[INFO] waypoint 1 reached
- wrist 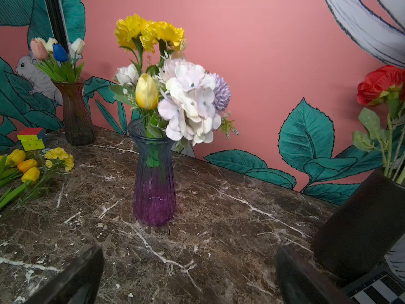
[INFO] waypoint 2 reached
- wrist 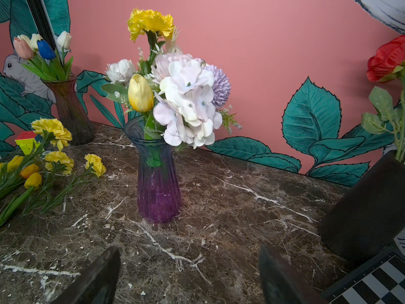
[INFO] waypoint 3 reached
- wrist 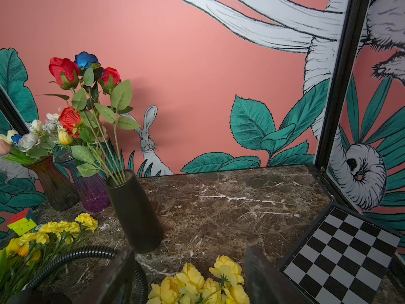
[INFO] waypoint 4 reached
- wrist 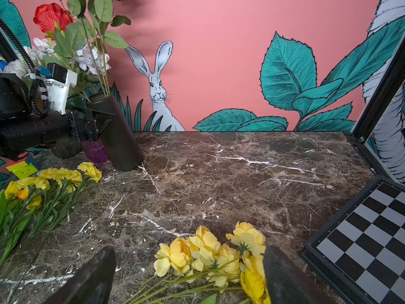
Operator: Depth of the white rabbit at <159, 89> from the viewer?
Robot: 0.616 m.
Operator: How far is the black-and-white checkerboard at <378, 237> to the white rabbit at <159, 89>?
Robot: 0.648 m.
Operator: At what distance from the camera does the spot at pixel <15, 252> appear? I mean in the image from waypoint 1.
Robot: 0.289 m.
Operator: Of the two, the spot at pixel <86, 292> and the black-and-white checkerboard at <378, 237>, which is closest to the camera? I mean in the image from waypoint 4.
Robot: The spot at pixel <86, 292>.
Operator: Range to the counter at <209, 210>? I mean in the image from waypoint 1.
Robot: 0.463 m.
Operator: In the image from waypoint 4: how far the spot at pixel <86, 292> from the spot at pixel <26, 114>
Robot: 0.373 m.
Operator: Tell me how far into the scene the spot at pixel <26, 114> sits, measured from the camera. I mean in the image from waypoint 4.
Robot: 0.285 m.
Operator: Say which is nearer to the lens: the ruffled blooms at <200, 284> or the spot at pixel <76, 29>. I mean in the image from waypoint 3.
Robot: The ruffled blooms at <200, 284>.
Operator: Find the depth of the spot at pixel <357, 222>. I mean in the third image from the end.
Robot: 0.348 m.
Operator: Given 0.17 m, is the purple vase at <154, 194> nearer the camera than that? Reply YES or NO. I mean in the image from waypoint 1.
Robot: NO.
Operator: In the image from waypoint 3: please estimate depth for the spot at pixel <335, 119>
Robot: 0.597 m.
